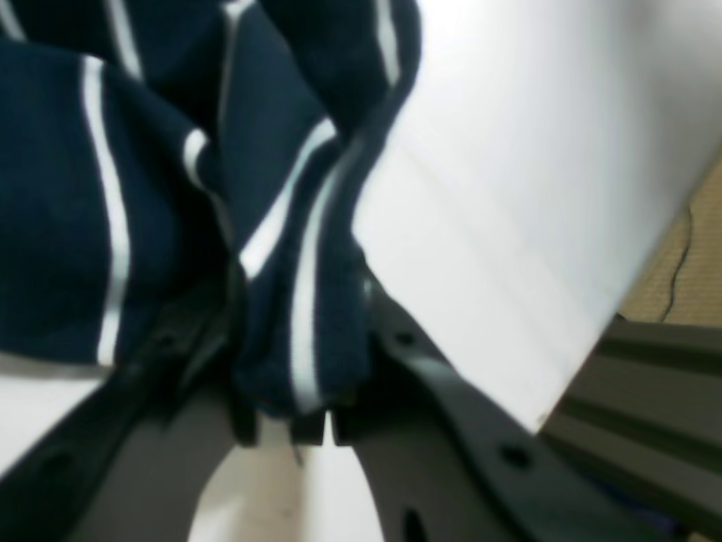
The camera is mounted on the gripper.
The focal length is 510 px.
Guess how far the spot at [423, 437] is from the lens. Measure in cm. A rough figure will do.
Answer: That's 7 cm.
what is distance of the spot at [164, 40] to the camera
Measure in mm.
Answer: That's 112 mm.
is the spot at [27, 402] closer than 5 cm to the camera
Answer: no
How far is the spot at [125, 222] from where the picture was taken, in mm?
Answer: About 102 mm.
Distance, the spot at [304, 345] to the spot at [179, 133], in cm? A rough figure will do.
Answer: That's roughly 5 cm.
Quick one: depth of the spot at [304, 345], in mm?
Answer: Close to 84 mm.
